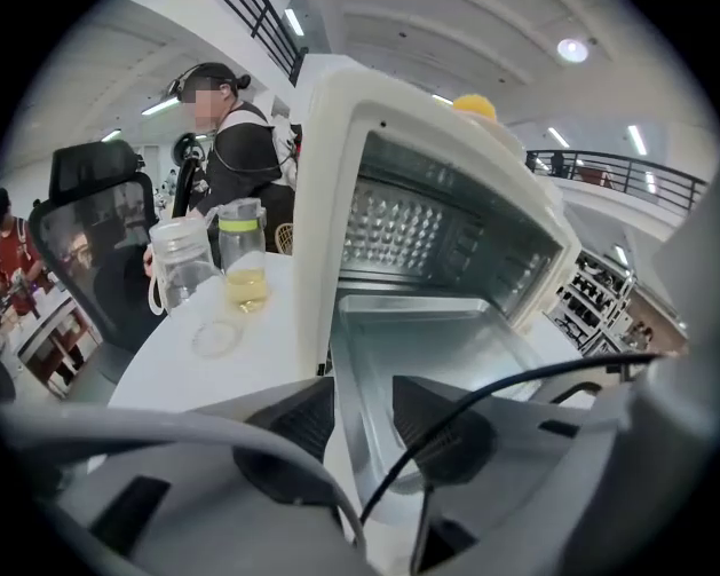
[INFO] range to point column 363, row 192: 0.302 m
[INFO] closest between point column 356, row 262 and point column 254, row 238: Point column 254, row 238
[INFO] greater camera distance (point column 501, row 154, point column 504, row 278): Point column 504, row 278
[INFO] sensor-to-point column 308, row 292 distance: 0.104 m
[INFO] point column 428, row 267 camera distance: 0.443 m
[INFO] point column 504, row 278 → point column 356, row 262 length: 0.308 m
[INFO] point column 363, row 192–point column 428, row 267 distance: 0.259 m
